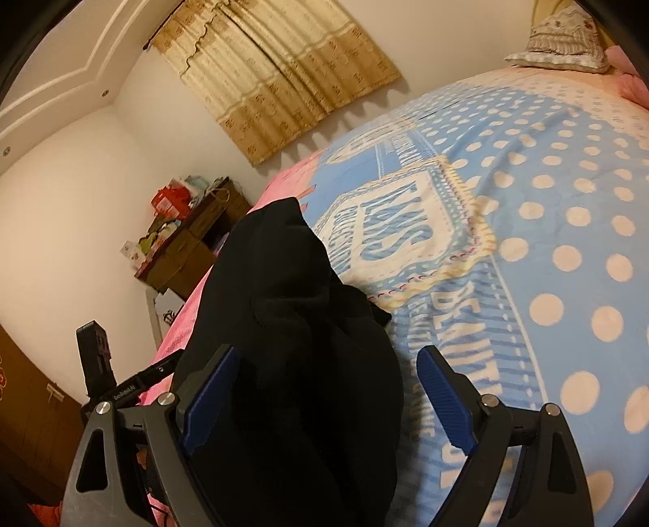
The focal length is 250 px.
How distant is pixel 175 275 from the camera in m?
1.538

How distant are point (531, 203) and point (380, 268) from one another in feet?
0.622

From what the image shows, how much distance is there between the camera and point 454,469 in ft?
0.337

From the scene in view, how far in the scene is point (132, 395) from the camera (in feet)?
0.555

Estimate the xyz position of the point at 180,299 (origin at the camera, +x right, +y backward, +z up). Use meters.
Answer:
(-1.137, -1.704, -0.159)

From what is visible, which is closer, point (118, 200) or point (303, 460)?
point (303, 460)

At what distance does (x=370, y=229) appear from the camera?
34.3 cm

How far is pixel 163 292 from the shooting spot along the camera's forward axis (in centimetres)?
170.2

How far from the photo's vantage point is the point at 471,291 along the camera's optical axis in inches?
7.14

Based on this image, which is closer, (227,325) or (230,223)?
(227,325)

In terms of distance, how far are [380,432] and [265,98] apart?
83.70 inches

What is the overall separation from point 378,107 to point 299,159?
0.800m

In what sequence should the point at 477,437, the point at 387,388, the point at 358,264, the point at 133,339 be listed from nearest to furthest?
the point at 477,437
the point at 387,388
the point at 358,264
the point at 133,339

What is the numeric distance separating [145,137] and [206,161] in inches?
34.24

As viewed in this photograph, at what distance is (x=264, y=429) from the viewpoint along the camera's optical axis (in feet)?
0.323

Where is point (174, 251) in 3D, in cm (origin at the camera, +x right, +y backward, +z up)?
(-104.1, -148.1, 19.1)

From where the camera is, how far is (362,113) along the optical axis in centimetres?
159.8

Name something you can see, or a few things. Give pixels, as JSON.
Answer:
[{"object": "pillow", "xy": [559, 44]}]
